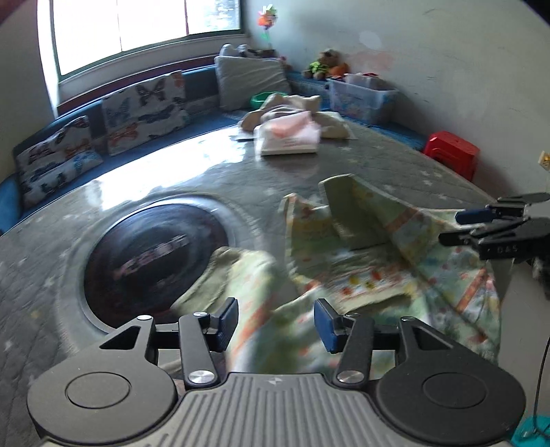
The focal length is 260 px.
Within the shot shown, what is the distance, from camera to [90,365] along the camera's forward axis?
53 mm

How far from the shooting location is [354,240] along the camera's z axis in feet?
0.994

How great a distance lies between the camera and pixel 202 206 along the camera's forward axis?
0.385m

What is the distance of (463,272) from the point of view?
0.833ft

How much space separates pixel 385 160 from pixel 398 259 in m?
0.288

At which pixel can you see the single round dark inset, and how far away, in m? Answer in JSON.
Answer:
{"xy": [155, 254], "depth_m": 0.316}

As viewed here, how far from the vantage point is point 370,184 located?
42.0 cm

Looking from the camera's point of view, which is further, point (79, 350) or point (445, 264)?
point (445, 264)

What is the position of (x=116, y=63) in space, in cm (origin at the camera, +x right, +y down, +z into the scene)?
(-148.6, -165.1, 156.5)

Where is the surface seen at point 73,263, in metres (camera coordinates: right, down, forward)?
(-0.313, 0.034, 0.300)

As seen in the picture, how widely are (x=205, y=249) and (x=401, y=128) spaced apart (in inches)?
65.41

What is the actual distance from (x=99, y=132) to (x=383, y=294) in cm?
189.2

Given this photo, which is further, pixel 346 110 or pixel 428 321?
pixel 346 110

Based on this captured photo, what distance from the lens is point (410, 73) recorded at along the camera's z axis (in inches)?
49.37

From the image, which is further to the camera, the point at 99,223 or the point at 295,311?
the point at 99,223

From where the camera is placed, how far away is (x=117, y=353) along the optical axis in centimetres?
6.2

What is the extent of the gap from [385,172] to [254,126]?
337 mm

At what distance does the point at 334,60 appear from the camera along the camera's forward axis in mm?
1638
